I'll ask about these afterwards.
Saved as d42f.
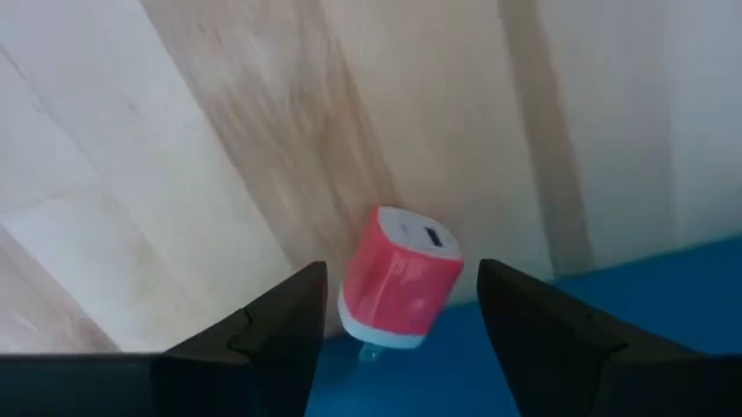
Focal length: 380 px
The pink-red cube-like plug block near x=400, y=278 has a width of 31 mm.
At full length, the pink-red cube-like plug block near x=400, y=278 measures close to 43 mm.
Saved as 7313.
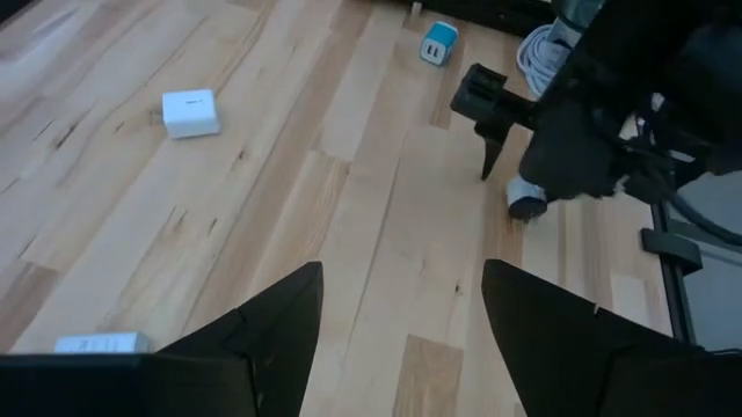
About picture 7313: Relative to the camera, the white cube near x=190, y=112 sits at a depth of 342 mm.
